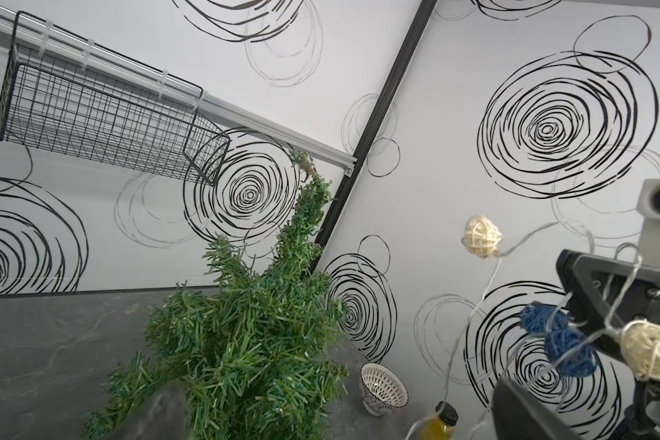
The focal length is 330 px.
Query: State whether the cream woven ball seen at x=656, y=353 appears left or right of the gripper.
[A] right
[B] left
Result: A
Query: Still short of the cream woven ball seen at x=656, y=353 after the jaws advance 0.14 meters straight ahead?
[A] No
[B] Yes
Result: A
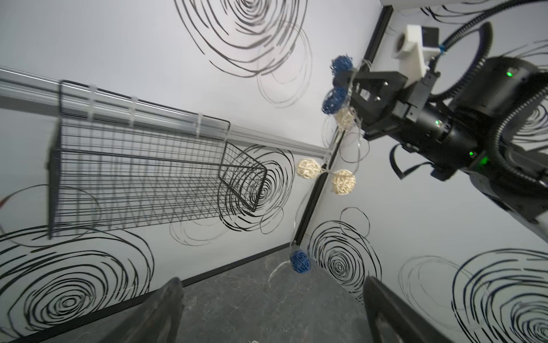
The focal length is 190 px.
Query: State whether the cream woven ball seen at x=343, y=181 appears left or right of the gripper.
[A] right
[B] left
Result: A
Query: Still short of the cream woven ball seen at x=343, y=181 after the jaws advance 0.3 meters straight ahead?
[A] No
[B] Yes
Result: A
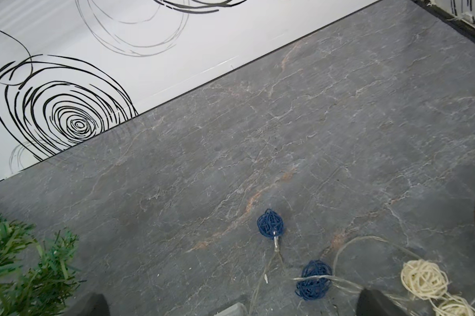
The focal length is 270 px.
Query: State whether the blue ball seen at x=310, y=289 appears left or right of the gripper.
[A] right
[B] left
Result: A
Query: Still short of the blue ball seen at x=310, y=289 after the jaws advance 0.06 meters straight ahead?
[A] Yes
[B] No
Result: A
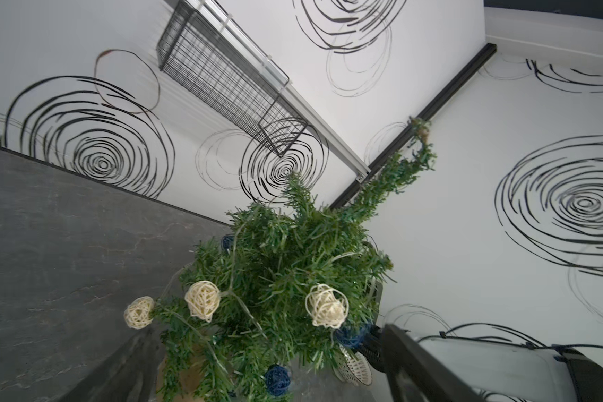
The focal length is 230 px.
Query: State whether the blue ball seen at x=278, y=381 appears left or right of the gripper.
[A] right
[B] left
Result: A
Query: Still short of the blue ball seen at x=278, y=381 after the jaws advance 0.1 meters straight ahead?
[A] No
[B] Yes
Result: A
